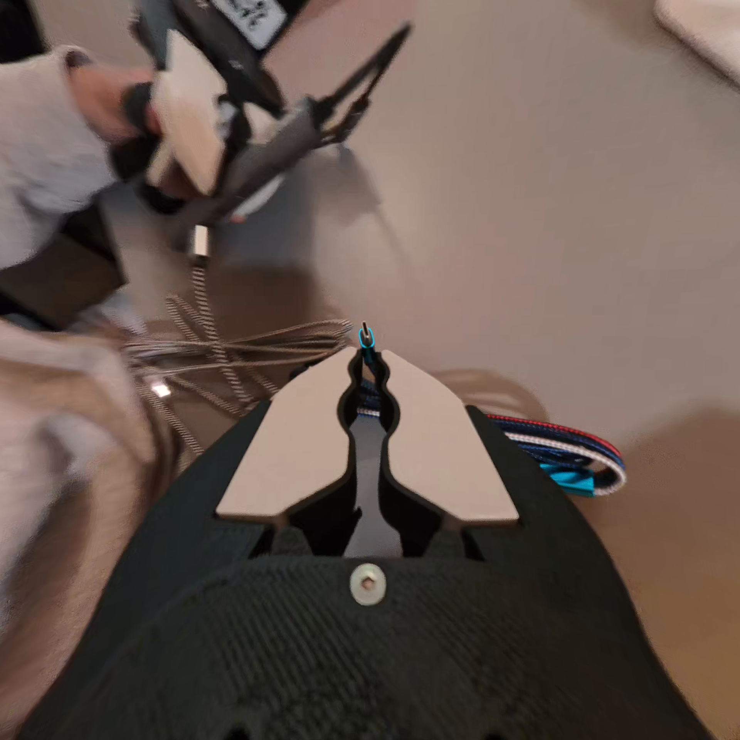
[request] is the spot at pixel <6, 193> nearer to camera compared to the spot at pixel <3, 62>
(yes/no)
[reply] yes
[request] Say how far the spot at pixel <3, 62> is from the spot at pixel <731, 280>.
[reply] ~1327 mm
[request] Distance of the spot at pixel <731, 280> from the lens?
[reply] ~197 mm
[request] If I'm looking through this camera, how far away is the spot at pixel <496, 310>?
[reply] ~211 mm
[request] Where along the depth axis is the spot at pixel <651, 179>, counting from the camera?
[reply] ~219 mm
[request] Guess how far the spot at pixel <15, 172> is from the lens.
[reply] ~222 mm
